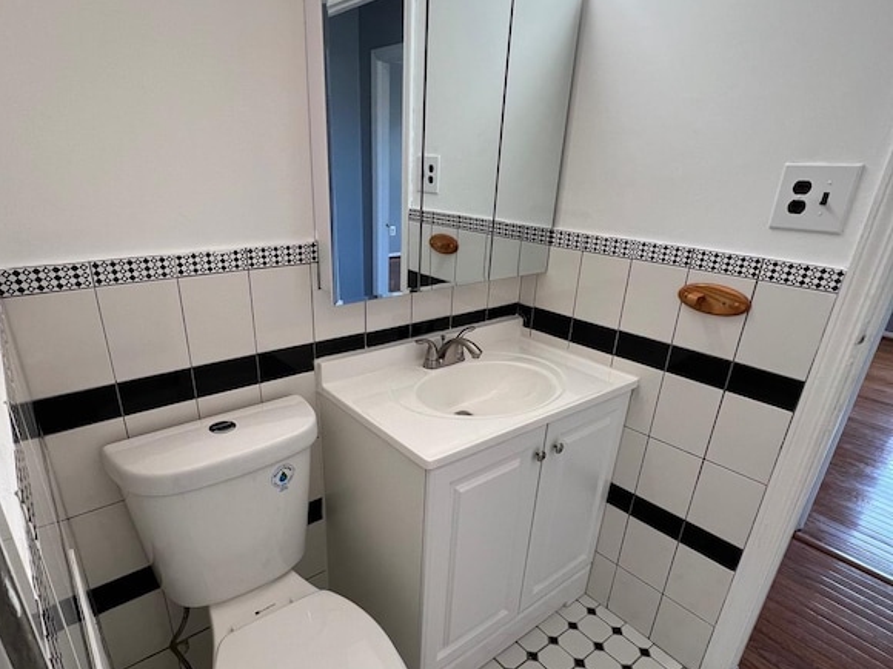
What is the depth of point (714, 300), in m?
1.322
